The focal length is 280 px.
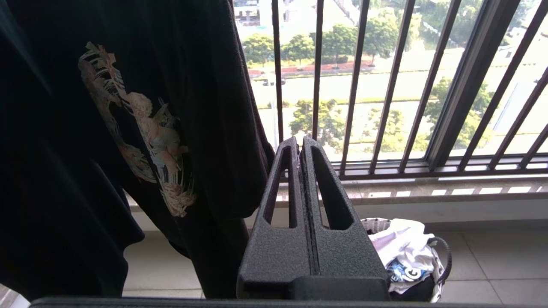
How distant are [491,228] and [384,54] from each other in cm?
103.3

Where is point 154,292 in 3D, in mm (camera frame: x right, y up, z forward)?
(-509, -582, 1191)

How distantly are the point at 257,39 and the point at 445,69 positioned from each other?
64.0 centimetres

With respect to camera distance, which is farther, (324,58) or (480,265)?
(480,265)

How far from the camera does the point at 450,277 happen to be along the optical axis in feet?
3.82

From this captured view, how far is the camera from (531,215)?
123.3 centimetres

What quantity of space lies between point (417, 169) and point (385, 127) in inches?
11.56

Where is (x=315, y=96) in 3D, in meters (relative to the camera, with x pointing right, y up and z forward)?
(0.146, 0.212, 0.965)

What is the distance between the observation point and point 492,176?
119.1 cm

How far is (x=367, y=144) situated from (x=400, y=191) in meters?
0.25

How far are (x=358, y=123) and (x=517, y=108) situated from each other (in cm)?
59.0

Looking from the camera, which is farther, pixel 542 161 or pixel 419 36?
pixel 542 161

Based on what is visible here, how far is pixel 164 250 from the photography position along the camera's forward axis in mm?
1344

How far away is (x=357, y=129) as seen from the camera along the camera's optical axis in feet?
3.57

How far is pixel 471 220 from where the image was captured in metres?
1.27

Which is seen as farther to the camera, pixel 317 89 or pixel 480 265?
pixel 480 265

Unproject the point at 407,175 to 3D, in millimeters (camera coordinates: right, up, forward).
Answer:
(572, -75, 1178)

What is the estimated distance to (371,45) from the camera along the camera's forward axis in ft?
2.83

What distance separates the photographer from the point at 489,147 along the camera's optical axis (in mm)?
1175

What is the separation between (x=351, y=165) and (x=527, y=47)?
2.253 ft

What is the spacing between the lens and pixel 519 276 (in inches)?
45.09
